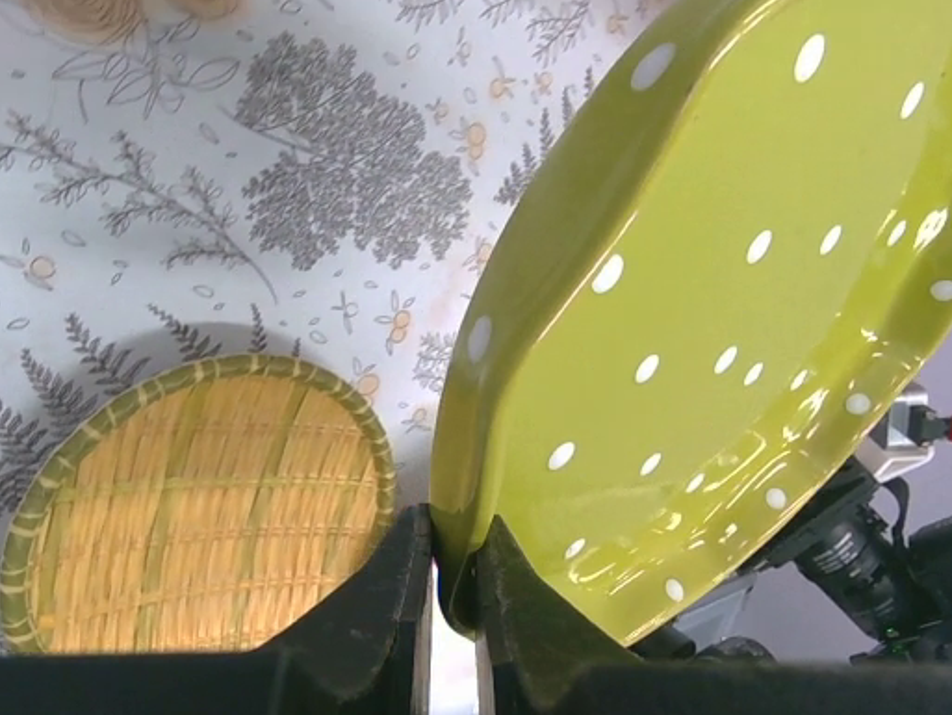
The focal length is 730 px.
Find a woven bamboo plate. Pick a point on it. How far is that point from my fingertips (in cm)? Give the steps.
Where the fingertips would meet: pixel (453, 524), depth ≈ 14.9 cm
Woven bamboo plate: pixel (188, 513), depth ≈ 31.5 cm
Forward = object depth - fingertip depth = 31.5 - 14.9 = 16.6 cm
Right of the fingertips ≈ -11.7 cm
Down from the fingertips ≈ 1.6 cm
Distance = √(forward² + right² + down²) = √(16.6² + (-11.7)² + 1.6²) = 20.4 cm
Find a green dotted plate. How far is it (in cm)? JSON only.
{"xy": [735, 316], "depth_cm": 17.1}
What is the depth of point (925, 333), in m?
0.22
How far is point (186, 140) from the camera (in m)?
0.26
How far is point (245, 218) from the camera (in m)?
0.29
